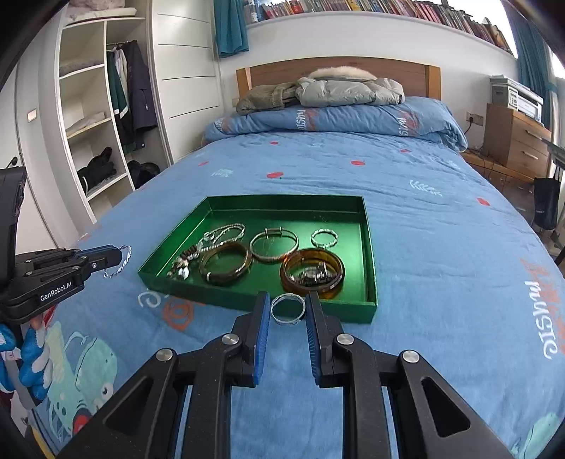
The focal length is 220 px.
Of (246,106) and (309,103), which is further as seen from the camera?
(246,106)

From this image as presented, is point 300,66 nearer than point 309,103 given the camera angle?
No

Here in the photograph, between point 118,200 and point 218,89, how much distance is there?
1251 mm

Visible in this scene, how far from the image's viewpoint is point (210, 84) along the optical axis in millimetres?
1405

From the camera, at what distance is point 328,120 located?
0.994m

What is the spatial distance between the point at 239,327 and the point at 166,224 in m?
0.411

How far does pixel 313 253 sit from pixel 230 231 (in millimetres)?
154

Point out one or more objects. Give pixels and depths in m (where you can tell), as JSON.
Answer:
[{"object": "plain silver band", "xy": [288, 309]}, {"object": "shallow green tray", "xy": [369, 254], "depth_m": 0.247}, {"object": "brown bangle", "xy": [224, 263]}, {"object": "wide amber bangle", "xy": [313, 273]}, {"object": "thin silver bangle", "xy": [273, 243]}]

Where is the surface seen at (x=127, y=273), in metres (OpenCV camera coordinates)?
(-0.274, 0.056, 0.295)

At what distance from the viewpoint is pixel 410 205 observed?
15.12 inches

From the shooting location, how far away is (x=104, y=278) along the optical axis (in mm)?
290

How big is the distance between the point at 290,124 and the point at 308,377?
117.5cm

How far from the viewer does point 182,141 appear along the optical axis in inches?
51.40

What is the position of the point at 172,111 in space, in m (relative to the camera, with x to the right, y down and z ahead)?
(-0.789, -0.886, 1.146)

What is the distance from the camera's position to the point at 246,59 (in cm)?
130.6

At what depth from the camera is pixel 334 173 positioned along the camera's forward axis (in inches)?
20.84

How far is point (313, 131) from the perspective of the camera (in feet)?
3.453

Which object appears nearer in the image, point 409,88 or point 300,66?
point 409,88
